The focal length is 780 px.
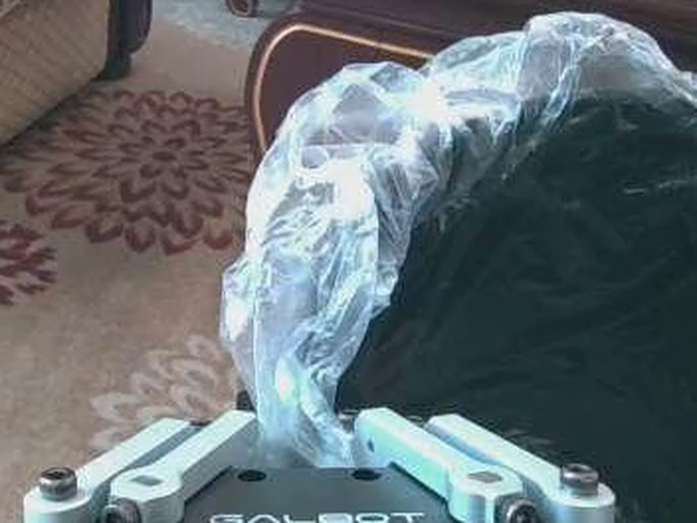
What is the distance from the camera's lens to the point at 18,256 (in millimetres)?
1031

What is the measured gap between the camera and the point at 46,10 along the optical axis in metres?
1.170

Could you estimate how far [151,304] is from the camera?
1.010 metres

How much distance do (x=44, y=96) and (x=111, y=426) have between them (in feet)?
2.256

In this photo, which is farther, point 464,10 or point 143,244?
point 143,244

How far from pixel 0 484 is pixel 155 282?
380mm

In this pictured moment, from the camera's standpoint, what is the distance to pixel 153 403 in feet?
2.843

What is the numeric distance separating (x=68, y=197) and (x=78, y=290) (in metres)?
0.244

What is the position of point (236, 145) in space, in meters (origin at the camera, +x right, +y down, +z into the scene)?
(-0.211, -0.217, 1.441)

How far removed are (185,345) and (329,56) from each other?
1.340 ft

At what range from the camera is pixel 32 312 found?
94.6 centimetres

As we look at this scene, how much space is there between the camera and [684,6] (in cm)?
66.9

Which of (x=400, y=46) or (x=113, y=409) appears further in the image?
(x=113, y=409)

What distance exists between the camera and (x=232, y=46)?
190.5 centimetres

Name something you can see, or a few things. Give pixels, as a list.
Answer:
- trash bin [604, 333]

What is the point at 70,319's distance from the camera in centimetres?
94.8

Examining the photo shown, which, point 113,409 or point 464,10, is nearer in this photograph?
point 464,10

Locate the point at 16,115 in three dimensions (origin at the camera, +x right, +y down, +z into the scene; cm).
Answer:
(-53.1, -23.3, 118.6)
